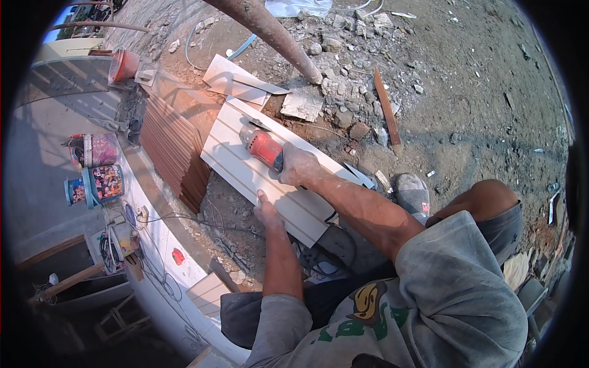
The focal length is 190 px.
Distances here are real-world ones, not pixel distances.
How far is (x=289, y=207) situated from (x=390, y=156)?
0.347m

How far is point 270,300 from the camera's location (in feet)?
1.061

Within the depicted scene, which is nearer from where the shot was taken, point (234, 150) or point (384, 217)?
point (384, 217)

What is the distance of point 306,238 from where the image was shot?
54.2cm

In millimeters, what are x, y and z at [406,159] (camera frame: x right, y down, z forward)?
(351, -89, 510)

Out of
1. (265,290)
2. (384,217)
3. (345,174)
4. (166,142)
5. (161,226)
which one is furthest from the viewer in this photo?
(161,226)

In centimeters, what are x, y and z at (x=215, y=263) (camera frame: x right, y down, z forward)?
(-40.6, 39.0, 86.4)

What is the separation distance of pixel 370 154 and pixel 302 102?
261 millimetres

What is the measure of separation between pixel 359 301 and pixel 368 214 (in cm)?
16.0

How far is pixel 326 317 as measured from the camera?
342 millimetres

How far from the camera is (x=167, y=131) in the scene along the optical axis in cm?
63.1

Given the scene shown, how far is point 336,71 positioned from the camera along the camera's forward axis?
512mm

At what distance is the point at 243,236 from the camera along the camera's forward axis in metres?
0.764

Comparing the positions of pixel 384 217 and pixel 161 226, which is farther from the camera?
pixel 161 226

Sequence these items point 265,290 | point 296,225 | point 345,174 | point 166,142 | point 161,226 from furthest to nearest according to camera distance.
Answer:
point 161,226 > point 166,142 > point 296,225 > point 345,174 > point 265,290

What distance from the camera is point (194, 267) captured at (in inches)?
31.83

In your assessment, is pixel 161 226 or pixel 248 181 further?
pixel 161 226

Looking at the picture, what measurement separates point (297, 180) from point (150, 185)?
110.0cm

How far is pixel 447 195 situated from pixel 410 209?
170 mm

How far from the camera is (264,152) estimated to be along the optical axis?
462 mm

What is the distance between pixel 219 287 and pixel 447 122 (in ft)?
3.701

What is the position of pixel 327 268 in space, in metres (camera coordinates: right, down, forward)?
(0.105, 0.255, 0.560)

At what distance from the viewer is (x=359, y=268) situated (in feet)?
1.680
